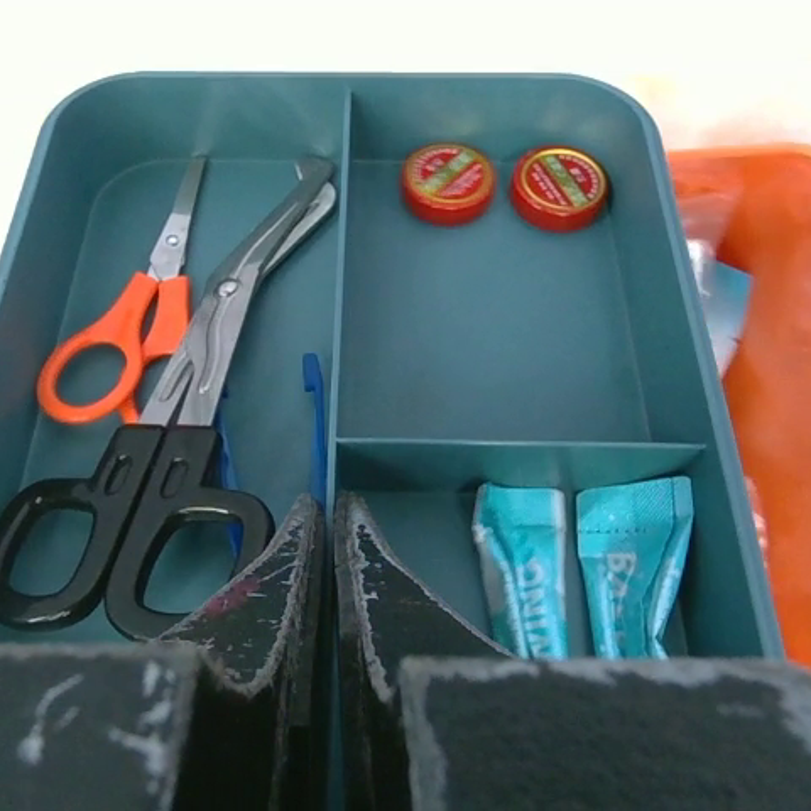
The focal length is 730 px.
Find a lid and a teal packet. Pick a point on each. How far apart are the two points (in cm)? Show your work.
Lid: at (558, 176), depth ≈ 19.8 cm
Teal packet: at (632, 516), depth ≈ 15.3 cm
Offset in the image plane ≈ 8.6 cm
Depth offset = 19.8 - 15.3 = 4.5 cm
Total distance = √(offset in the image plane² + depth offset²) = √(8.6² + 4.5²) = 9.7 cm
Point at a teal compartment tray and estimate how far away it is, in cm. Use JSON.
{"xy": [507, 338], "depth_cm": 18.3}
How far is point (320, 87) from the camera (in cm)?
19.7
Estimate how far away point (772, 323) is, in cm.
27.2
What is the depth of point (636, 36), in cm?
35.9
